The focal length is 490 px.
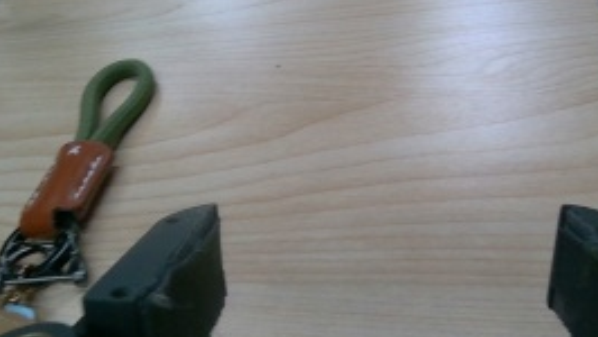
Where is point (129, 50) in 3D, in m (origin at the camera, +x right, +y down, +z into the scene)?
(-0.086, -0.060, 0.266)

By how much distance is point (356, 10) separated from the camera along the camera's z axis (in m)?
0.251

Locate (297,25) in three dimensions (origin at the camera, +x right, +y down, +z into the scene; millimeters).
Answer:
(0, -70, 250)

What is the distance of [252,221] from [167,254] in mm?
83

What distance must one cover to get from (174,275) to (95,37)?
24.6cm

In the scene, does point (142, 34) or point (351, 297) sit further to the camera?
point (142, 34)

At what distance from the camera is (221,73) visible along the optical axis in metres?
0.233

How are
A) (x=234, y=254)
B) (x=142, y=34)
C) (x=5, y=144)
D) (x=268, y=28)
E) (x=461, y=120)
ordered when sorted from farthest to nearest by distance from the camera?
(x=142, y=34)
(x=268, y=28)
(x=5, y=144)
(x=461, y=120)
(x=234, y=254)

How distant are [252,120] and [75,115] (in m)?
0.087

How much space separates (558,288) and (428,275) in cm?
4.8

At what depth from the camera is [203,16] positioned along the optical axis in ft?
0.913

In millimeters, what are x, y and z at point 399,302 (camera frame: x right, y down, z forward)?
(27, 37, 129)

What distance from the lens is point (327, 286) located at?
0.138 meters

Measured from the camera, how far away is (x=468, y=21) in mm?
222

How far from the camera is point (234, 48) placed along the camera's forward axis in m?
0.246

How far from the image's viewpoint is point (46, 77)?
0.866 ft

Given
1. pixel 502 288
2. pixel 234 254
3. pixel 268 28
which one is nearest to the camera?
pixel 502 288

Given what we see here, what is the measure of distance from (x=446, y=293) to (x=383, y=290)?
0.057ft

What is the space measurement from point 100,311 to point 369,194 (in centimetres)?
10.6

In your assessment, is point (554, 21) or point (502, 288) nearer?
point (502, 288)

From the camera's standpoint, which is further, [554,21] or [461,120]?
[554,21]

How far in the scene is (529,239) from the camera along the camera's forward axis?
13.4 cm

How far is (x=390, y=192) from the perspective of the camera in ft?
0.519
